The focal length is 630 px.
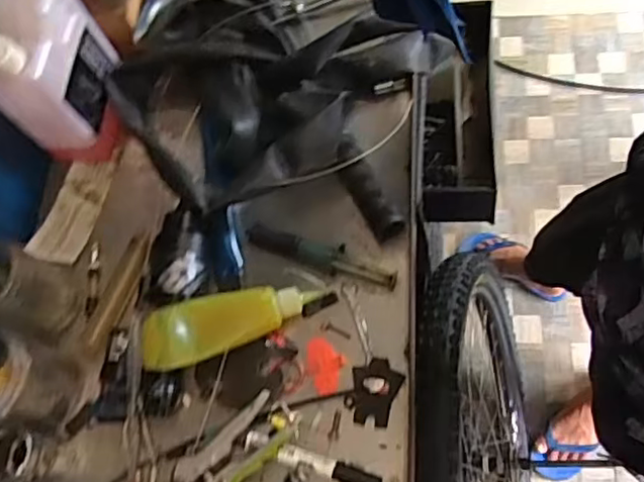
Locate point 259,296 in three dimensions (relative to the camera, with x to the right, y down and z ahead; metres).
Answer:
(-0.058, 0.053, 0.633)

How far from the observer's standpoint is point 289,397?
0.614 meters

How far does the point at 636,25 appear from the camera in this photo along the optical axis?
5.161ft

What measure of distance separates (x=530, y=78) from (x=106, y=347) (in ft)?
4.375

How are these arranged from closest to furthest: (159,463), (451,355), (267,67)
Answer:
(159,463) < (267,67) < (451,355)

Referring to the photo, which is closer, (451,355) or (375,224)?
(375,224)

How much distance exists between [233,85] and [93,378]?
1.100ft

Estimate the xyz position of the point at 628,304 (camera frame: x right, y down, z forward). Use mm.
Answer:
(270, 56, 526)

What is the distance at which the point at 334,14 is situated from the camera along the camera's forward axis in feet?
2.507

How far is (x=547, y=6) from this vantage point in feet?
5.373

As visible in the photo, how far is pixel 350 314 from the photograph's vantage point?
2.088 ft

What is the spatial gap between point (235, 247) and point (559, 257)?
0.517 meters

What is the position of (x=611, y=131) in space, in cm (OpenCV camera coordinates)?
(72.6, -27.4, 148.6)

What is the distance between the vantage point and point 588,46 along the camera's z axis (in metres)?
1.604

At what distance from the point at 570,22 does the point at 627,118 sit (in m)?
0.339

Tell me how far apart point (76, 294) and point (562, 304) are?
3.471 ft

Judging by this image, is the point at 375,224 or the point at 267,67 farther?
the point at 267,67

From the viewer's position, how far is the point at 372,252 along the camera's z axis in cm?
64.8

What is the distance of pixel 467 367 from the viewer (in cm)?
136.8

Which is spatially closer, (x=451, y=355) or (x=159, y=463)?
(x=159, y=463)

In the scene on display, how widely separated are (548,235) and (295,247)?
46.2cm

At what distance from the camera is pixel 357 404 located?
59.8 cm

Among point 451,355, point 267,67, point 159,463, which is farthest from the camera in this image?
point 451,355
